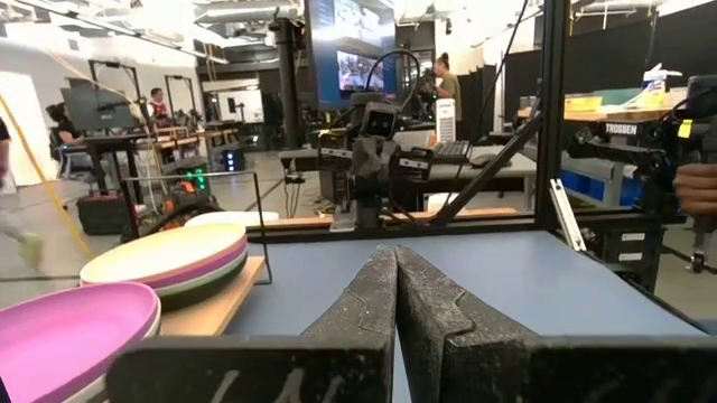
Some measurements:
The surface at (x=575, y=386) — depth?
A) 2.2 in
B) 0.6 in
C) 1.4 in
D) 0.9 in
C)
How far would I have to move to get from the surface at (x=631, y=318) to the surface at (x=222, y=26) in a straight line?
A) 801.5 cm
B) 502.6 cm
B)
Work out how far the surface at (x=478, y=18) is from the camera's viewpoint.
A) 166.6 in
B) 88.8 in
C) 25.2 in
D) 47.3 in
A)
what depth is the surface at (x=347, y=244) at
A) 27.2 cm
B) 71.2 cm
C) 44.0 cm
B)
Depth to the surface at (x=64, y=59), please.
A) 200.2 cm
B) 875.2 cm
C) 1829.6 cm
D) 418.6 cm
D)
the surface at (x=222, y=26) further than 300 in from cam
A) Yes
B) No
B)
